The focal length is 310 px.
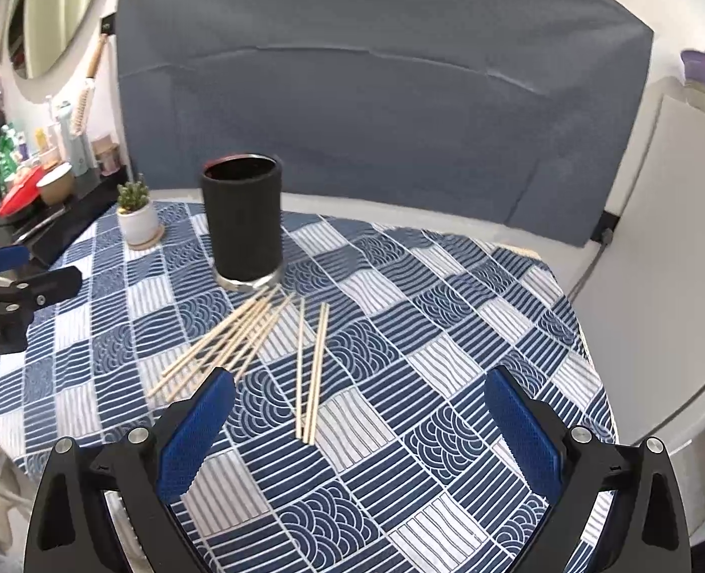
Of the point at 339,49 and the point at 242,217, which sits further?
the point at 339,49

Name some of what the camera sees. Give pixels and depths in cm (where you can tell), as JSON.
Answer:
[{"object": "white panel", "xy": [682, 250]}, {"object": "holder", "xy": [244, 223], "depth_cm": 36.2}, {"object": "chopsticks", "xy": [236, 340], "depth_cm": 35.9}]

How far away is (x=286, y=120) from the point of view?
52.6 centimetres

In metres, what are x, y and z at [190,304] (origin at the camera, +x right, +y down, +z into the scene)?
(-0.228, 0.026, 0.393)

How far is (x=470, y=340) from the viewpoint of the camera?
399 millimetres

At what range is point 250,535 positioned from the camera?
7.81 inches

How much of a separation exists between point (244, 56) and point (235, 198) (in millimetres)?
348

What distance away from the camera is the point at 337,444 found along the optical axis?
0.28m

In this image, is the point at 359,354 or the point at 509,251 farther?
the point at 509,251

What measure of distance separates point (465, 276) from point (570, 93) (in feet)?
1.45

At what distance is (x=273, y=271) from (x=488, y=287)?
0.35 m

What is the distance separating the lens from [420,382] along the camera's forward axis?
344 mm

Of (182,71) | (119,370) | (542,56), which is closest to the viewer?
(119,370)

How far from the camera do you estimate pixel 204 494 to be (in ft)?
0.72

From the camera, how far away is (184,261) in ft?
1.50

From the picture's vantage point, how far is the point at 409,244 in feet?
1.77

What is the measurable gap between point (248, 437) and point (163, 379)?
0.418 ft

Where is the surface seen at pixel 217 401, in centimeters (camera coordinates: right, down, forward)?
(-4.6, 3.9, 9.3)
